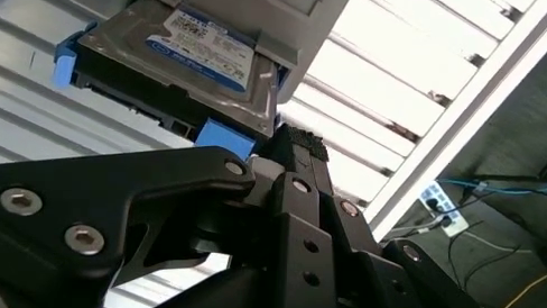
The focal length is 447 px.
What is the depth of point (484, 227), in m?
1.46
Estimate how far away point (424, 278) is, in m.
0.11
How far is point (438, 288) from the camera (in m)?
0.11
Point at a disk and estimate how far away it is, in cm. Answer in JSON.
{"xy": [192, 52], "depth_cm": 25.5}
